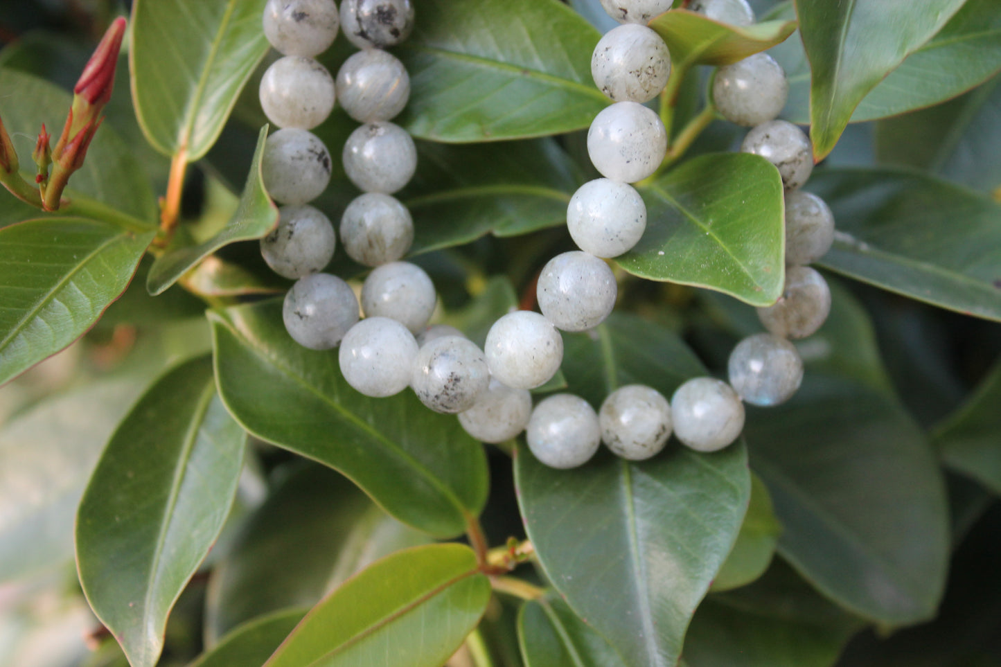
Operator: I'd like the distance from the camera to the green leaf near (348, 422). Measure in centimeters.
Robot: 11.6 cm
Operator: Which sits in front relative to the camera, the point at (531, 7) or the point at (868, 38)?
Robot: The point at (868, 38)
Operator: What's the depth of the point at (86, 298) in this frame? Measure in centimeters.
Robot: 10.2 cm
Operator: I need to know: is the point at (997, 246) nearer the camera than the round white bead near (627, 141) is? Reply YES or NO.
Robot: NO
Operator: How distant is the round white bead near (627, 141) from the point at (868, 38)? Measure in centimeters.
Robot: 2.4 cm
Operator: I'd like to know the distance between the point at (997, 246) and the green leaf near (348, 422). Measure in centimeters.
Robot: 8.5 cm
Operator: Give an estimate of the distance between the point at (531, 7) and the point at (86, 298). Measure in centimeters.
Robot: 5.9 cm
